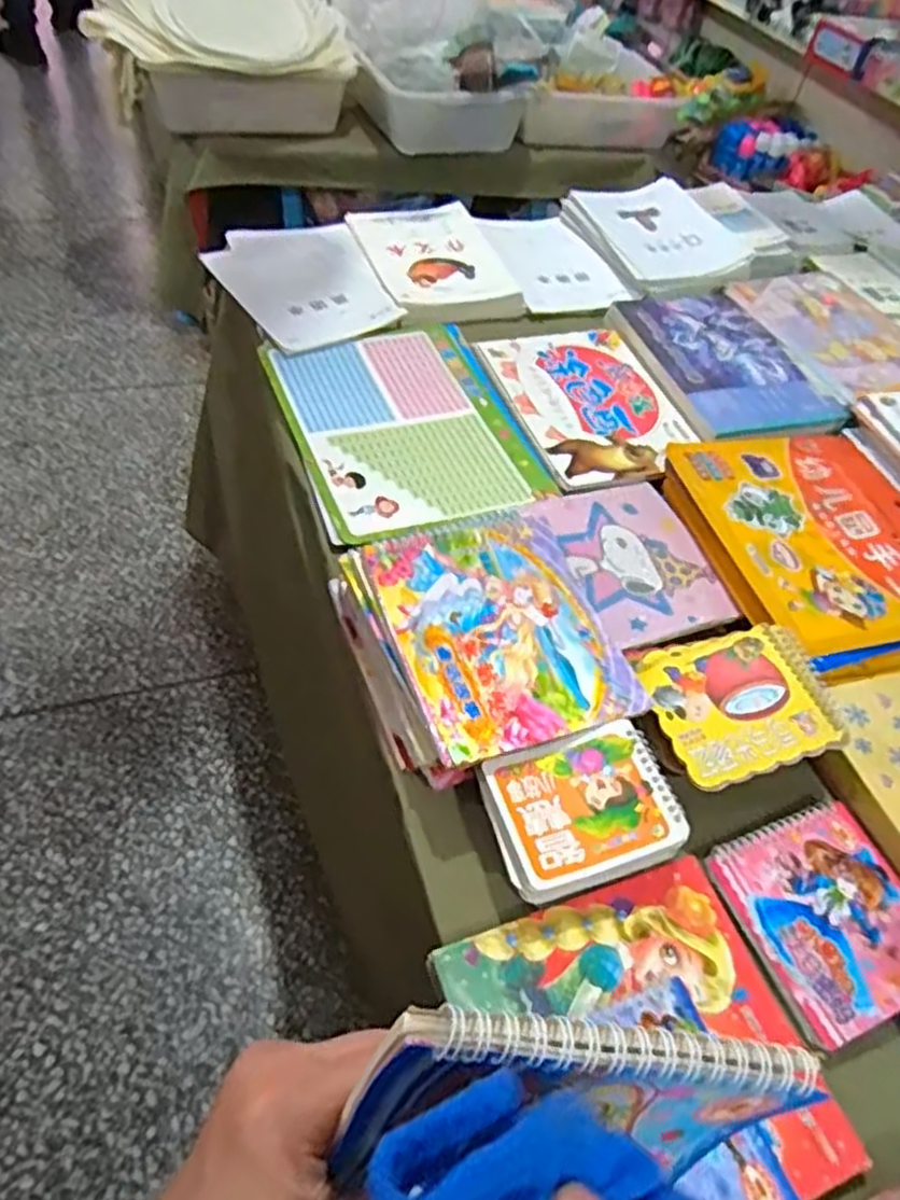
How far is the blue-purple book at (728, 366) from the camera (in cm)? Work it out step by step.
Endpoints: (609, 312), (848, 419)
True size ≈ 34.9 cm
Apparent size = √((848 - 609)² + (419 - 312)²) = 262 px
Focal length ≈ 800 px
Distance = focal length × true size / apparent size = 800 × 34.9 / 262 = 106.6 cm
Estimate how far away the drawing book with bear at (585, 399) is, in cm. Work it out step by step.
Endpoints: (474, 344), (697, 440)
True size ≈ 30.3 cm
Apparent size = √((697 - 474)² + (440 - 344)²) = 243 px
Distance = focal length × true size / apparent size = 800 × 30.3 / 243 = 99.8 cm
